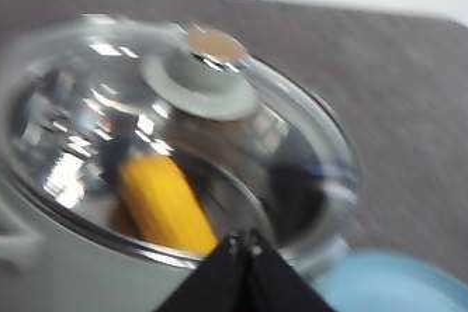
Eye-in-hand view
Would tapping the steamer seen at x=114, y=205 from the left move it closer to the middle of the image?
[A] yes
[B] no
A

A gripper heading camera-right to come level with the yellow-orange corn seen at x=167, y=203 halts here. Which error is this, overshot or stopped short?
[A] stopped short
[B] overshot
B

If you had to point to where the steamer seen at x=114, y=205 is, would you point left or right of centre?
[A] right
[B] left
B

